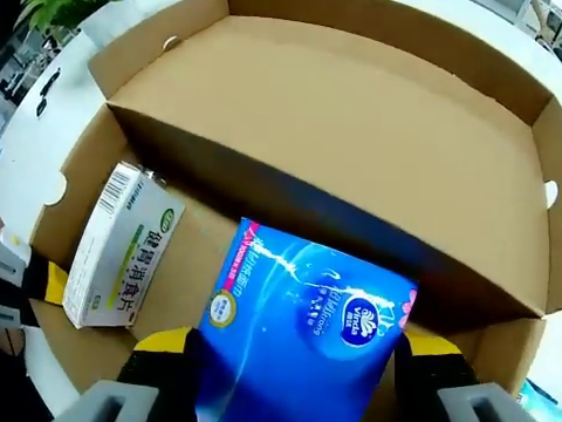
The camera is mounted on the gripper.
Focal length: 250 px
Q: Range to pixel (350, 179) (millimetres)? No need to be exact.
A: about 90 mm
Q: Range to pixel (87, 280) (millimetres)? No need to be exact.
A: about 119 mm
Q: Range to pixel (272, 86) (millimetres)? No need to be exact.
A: about 120 mm
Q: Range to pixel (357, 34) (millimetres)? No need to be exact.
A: about 150 mm
